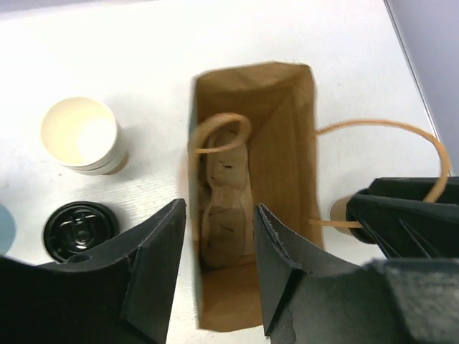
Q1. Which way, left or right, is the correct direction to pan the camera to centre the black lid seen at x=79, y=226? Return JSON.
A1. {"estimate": "left"}

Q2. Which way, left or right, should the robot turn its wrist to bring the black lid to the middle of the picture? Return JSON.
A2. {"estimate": "left"}

